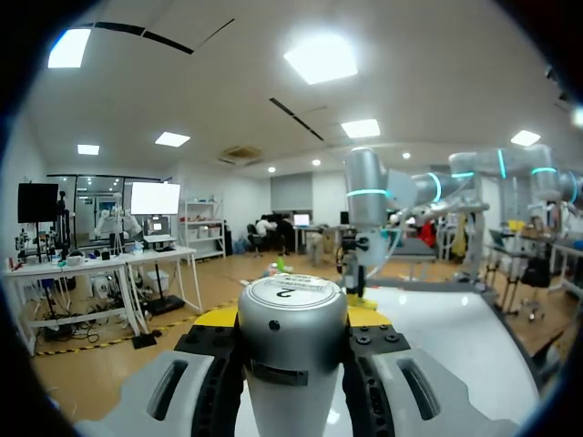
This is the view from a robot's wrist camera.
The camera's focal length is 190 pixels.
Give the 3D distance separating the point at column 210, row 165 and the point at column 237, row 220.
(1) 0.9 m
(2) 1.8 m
2
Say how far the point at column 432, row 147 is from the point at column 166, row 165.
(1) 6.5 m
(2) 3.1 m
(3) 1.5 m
1
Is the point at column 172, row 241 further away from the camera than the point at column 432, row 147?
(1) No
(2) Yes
1
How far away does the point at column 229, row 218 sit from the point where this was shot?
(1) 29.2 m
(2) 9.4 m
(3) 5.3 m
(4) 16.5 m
3
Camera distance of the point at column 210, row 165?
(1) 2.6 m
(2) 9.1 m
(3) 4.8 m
3
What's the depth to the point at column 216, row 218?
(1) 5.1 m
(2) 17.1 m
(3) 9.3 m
1
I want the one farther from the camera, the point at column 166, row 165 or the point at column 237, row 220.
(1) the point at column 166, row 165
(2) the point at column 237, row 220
2
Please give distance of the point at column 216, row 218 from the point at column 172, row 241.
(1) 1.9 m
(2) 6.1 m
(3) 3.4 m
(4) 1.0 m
3
